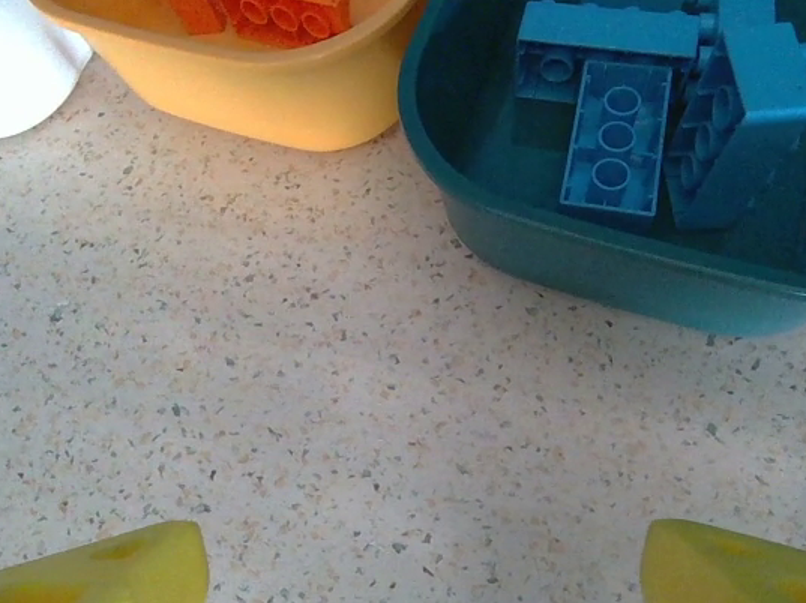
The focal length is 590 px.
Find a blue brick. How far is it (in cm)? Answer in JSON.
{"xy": [752, 105], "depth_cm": 15.8}
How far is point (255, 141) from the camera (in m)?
0.259
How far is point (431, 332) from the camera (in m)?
0.218
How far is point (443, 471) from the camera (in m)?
0.200
